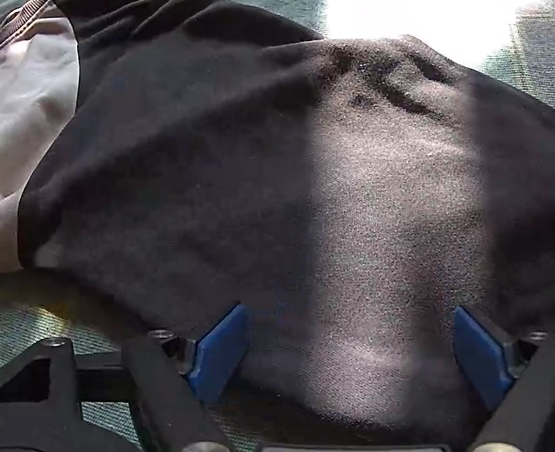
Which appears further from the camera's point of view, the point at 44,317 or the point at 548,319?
the point at 44,317

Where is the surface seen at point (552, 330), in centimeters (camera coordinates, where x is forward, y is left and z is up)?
(13.9, -8.7, -3.5)

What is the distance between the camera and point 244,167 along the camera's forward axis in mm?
206

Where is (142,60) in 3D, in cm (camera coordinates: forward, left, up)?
(27.1, 8.1, 9.5)

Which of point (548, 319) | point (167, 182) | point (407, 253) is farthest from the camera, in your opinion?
point (167, 182)

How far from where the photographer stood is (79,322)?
20.1cm

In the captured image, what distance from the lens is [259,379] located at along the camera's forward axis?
159 mm

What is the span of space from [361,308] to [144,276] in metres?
0.09

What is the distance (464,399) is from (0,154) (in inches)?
9.96

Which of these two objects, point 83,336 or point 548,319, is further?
point 83,336

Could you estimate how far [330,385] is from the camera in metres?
0.15

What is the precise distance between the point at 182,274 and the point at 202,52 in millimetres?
133

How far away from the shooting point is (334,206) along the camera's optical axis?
184 mm

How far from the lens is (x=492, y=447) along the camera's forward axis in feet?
0.19

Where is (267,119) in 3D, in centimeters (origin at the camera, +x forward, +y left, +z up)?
(21.3, 0.5, 4.6)

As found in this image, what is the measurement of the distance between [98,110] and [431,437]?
0.738 feet

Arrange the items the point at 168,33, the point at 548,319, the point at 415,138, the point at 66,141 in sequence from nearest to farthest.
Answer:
1. the point at 548,319
2. the point at 415,138
3. the point at 66,141
4. the point at 168,33

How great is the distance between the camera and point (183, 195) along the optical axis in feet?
0.68

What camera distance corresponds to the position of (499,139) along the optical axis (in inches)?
6.94

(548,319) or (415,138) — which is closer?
(548,319)

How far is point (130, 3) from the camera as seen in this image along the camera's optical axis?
0.996ft

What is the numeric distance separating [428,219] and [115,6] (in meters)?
0.26

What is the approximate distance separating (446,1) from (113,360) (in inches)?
9.33
